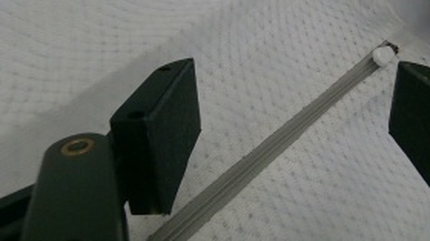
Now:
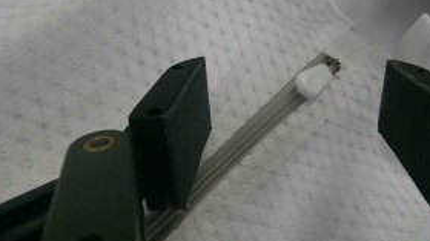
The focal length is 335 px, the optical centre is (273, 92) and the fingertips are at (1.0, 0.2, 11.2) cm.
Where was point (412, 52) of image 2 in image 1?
out of view
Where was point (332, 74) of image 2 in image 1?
[395, 53]
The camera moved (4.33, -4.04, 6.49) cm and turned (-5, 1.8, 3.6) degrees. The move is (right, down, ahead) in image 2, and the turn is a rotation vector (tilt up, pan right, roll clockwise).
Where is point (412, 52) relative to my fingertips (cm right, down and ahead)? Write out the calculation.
Match in image 1: out of view, so can't triangulate
Depth ≈ 15.7 cm
Right of the camera = (x − centre x) × depth / focal length = (412 − 273) × 15.7 / 335 = 6.5 cm
Down from the camera = (y − centre y) × depth / focal length = (52 − 92) × 15.7 / 335 = -1.9 cm
From the fingertips = (right, down, depth) − fingertips = (6.5, -1.9, 15.7) − (1.0, 0.2, 11.2) = (5.5, -2.1, 4.5) cm
Would closing now pinch that exact spot? no
